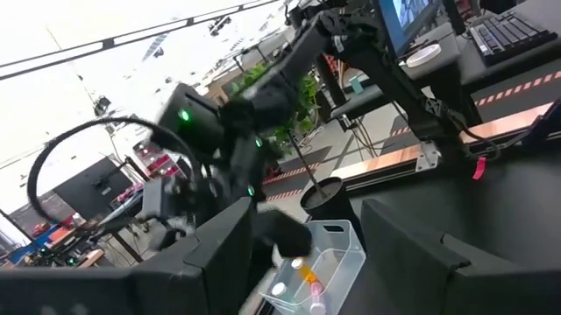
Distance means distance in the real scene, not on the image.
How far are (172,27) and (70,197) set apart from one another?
2.28 metres

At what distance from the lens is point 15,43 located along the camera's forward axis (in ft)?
8.76

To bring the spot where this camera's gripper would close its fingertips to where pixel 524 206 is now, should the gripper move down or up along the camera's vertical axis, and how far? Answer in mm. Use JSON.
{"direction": "down", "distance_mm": 56}

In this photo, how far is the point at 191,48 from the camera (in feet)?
16.05

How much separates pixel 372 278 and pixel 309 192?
276mm

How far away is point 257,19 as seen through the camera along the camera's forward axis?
16.449 ft

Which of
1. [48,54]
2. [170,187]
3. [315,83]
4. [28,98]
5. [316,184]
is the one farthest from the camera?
[28,98]

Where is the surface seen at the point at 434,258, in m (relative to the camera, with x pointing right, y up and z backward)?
(0.034, -0.022, -0.062)

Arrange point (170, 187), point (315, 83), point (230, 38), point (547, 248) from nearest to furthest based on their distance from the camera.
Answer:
1. point (170, 187)
2. point (547, 248)
3. point (315, 83)
4. point (230, 38)

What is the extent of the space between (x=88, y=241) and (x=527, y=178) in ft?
12.24

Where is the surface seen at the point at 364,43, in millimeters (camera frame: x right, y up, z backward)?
(128, 185, -446)

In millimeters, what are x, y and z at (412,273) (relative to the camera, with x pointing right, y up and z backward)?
(33, -29, -71)

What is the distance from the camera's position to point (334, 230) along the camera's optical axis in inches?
24.16

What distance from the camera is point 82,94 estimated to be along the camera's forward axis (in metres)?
4.19

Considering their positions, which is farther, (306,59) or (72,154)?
(72,154)

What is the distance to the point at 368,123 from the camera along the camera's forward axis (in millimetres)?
3534

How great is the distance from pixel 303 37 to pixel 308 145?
3.90 meters

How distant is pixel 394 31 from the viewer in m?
0.83

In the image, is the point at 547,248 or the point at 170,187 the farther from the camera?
the point at 547,248

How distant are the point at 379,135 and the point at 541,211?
2778 millimetres

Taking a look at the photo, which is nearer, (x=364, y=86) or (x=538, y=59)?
(x=538, y=59)

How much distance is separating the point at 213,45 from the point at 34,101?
272.0 centimetres

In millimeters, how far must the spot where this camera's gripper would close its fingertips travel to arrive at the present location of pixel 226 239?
45

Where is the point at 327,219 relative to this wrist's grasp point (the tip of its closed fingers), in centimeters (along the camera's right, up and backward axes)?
(9.3, -11.9, -55.1)

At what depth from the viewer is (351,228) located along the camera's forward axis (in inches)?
21.71

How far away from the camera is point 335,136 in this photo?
3910mm

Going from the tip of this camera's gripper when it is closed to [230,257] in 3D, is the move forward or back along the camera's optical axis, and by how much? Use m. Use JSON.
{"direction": "back", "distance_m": 0.037}
